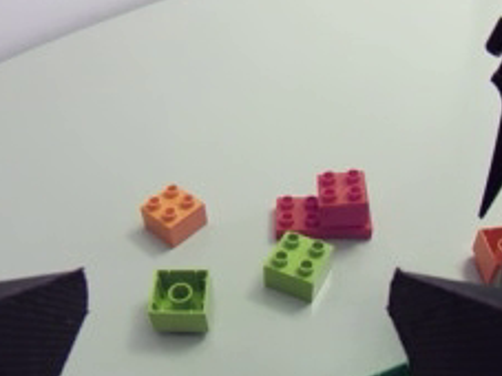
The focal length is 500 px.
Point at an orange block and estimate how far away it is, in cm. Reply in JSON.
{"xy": [173, 211], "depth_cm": 32.2}
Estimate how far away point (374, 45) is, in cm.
54.4
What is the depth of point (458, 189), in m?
0.35
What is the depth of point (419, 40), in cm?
55.1
